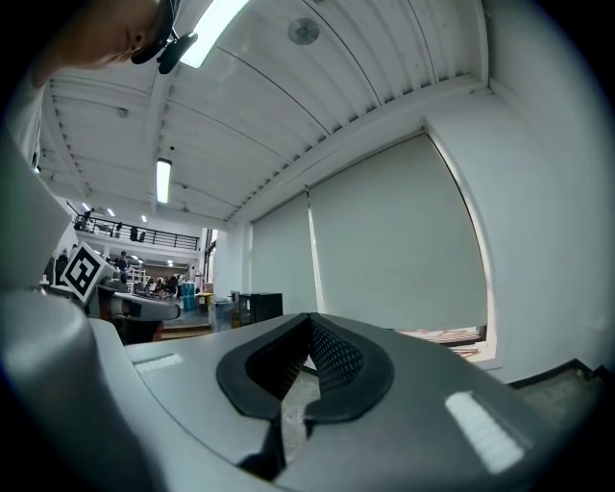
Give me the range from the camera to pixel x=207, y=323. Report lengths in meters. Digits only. 2.92
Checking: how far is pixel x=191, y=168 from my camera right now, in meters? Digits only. 1.76
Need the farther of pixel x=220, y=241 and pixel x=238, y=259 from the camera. pixel x=220, y=241
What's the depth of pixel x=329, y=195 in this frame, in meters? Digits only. 1.86
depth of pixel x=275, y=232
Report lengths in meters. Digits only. 2.57
